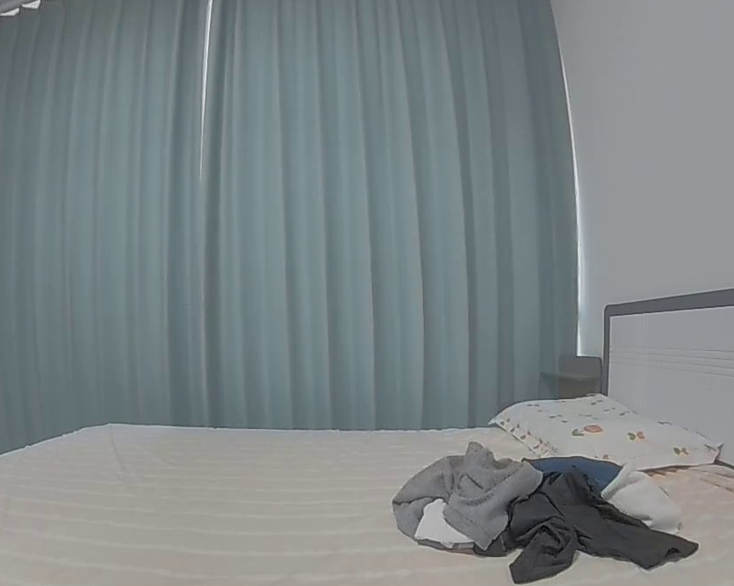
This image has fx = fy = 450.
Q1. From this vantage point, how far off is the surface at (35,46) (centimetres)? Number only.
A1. 218

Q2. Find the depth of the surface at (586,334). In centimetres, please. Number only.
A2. 187

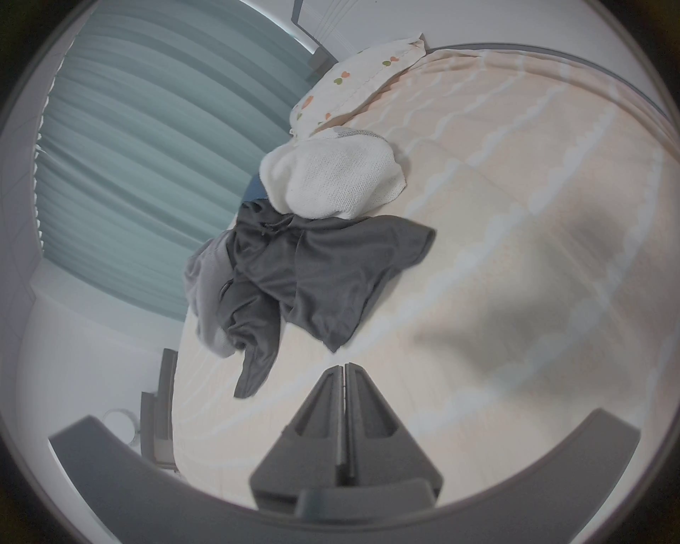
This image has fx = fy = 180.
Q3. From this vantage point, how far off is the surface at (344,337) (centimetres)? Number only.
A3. 15

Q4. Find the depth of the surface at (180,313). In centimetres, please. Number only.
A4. 202

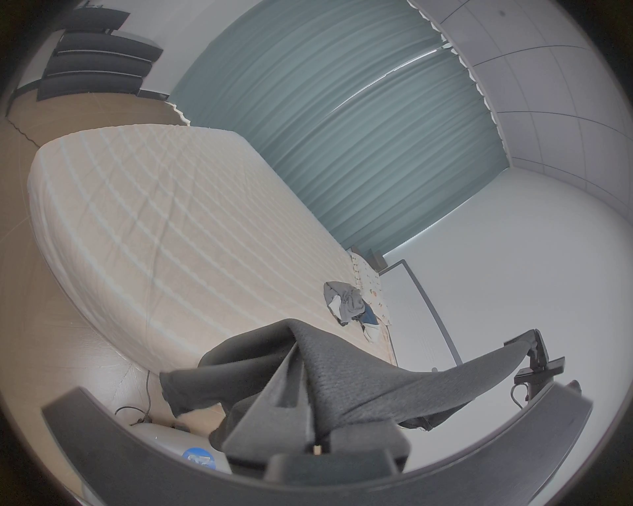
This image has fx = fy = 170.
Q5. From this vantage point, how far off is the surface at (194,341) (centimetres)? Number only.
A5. 29

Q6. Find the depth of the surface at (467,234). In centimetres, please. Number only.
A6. 138

